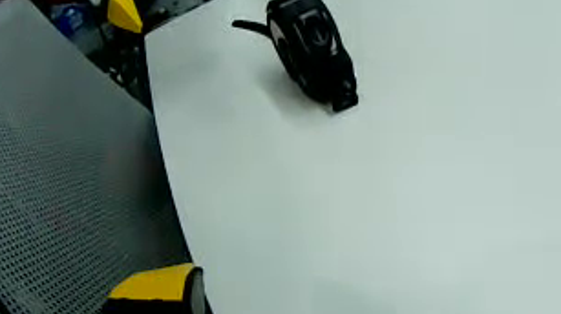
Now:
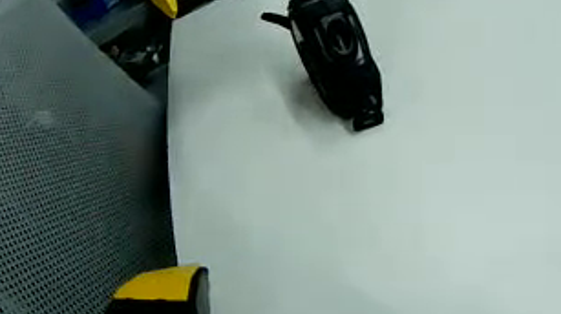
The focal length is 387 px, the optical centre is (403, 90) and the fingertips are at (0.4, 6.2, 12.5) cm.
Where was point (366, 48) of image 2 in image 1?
[338, 40]
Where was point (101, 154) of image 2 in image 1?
[98, 156]
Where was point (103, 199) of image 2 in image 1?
[104, 197]
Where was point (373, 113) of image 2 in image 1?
[349, 94]
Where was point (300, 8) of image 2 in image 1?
[279, 8]
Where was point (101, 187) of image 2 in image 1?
[101, 186]
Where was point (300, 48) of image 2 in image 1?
[278, 44]
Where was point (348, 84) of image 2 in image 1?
[325, 72]
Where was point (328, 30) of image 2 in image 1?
[306, 25]
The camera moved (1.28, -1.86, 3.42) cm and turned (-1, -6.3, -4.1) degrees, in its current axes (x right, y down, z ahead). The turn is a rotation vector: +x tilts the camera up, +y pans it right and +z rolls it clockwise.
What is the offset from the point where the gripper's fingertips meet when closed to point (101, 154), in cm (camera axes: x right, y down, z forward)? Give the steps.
In image 1: (98, 156)
Lens distortion: large, but it has little effect on this depth
Corrected for the turn = (98, 156) rotated by (1, 6.3, 4.1) degrees = (159, 126)
Shift in x = 159 - 101 = 58 px
Pixels from centre = 159 - 403 = -244 px
Depth = (focal length * move right - pixels from centre * move ahead) / shift = (387 * 1.28 - (-244) * 3.42) / 58 = (495.36 - (-834.48)) / 58 = 1329.84 / 58 = 22.9 cm
Right of the camera ≈ -23.4 cm
Down from the camera ≈ 5.0 cm
Offset = (right, down, depth) - fingertips = (-23.4, 5.0, 22.9) - (0.4, 6.2, 12.5) = (-23.8, -1.2, 10.4) cm
Between the fingers? no
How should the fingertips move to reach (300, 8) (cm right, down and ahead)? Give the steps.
In image 1: (279, 8)
Lens distortion: too large to triangulate
Depth ≈ 27.4 cm
Right of the camera ≈ -7.6 cm
Down from the camera ≈ -6.1 cm
Offset = (right, down, depth) - fingertips = (-7.6, -6.1, 27.4) - (0.4, 6.2, 12.5) = (-8.0, -12.3, 14.9) cm
Between the fingers? no
